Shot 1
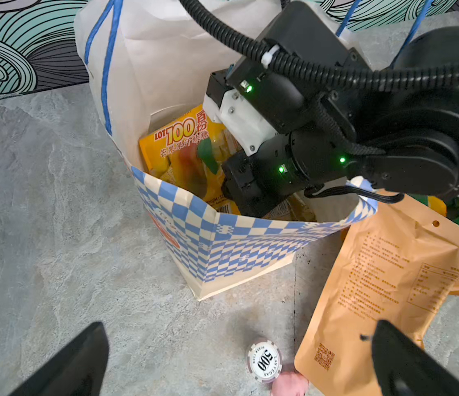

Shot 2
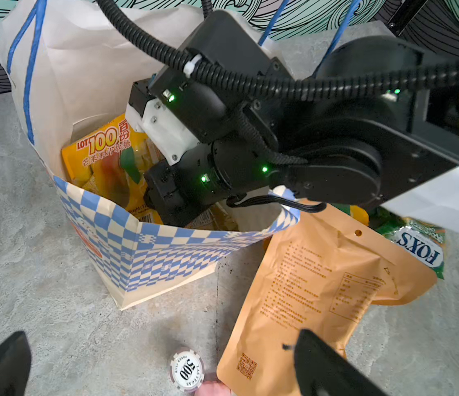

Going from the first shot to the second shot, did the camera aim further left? no
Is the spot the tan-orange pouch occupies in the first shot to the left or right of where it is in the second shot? right
